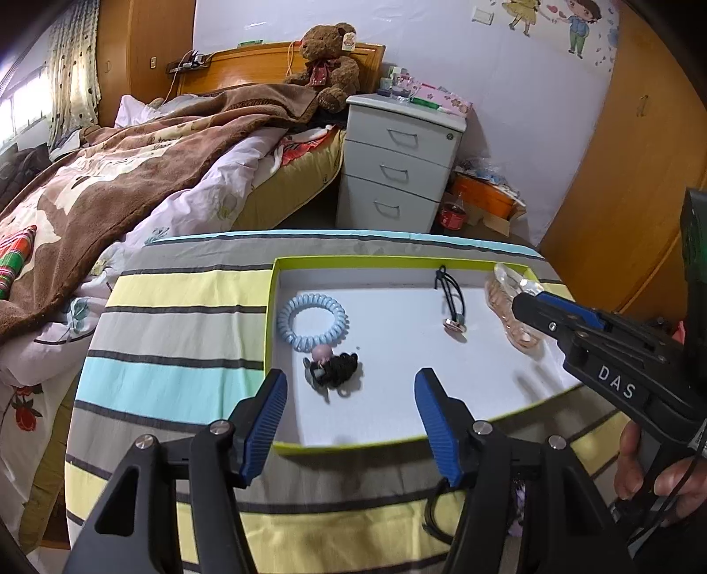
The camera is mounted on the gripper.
1. How far does the camera sit from point (348,202)?
(A) 102cm (B) 29cm (C) 44cm (D) 67cm
A
2. Work out how far the grey drawer cabinet @ (398,164) is from the camera's viewpoint.
(A) 56cm (B) 84cm (C) 126cm (D) 188cm
B
3. Depth to the bed @ (133,177), please.
(A) 49cm (B) 79cm
A
4. How far from the camera would you say the striped cloth @ (177,336) is?
(A) 19cm (B) 9cm (C) 81cm (D) 40cm
A
5. If I'm looking through this camera, how far away is the pink bead @ (322,353)?
(A) 18cm (B) 35cm
A
6. Find the distance between the grey drawer cabinet @ (398,164) and the bed @ (133,177).
(A) 83cm (B) 178cm (C) 816cm (D) 381cm
A
